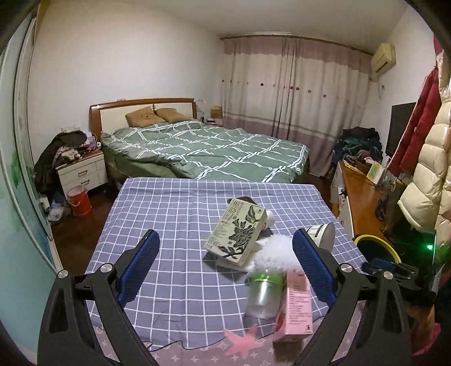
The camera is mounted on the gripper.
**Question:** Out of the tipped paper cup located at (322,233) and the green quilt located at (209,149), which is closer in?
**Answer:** The tipped paper cup.

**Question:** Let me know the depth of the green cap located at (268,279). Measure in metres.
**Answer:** 0.219 metres.

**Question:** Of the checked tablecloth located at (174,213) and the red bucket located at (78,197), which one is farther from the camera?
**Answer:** The red bucket.

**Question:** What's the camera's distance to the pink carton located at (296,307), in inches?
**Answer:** 6.8 inches.

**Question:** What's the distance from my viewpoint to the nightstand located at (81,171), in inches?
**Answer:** 53.5 inches.

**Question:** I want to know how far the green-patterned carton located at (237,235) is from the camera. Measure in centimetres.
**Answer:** 29.9 centimetres.

